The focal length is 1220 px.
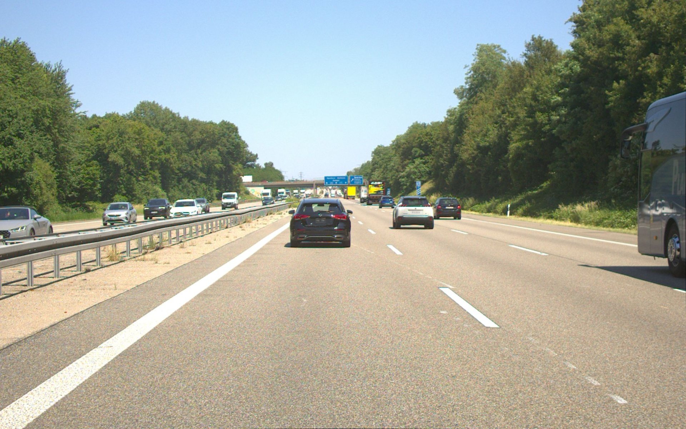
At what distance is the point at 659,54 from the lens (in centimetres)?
6836

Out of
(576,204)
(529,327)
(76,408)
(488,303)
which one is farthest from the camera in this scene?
(576,204)

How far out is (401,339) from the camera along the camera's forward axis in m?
12.6

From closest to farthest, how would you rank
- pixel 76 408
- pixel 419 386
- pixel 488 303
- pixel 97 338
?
pixel 76 408
pixel 419 386
pixel 97 338
pixel 488 303

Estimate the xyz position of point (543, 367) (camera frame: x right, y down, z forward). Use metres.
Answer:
(1.75, 1.34, 10.52)

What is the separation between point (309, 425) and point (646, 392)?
114 inches

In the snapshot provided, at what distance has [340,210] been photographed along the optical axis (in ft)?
111

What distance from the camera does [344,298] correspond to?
17.1m

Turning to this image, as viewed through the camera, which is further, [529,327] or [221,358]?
[529,327]

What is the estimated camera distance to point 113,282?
20140mm

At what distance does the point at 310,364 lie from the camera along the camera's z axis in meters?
10.6

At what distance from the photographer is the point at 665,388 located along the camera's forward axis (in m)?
9.42

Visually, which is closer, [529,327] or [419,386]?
[419,386]

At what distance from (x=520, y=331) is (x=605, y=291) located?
5.78 metres

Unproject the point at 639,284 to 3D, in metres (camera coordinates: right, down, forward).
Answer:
(4.99, 1.22, 20.44)

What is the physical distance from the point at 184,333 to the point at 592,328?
14.9 feet

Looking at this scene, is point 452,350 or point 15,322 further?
point 15,322

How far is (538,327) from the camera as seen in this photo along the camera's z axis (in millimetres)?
13683

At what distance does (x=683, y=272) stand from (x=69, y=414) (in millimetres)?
17577

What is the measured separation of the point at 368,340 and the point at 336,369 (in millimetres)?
1925

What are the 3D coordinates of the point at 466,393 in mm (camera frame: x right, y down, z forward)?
(936, 1358, 9123)

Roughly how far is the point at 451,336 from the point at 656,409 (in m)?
4.26

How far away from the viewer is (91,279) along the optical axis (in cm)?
2068
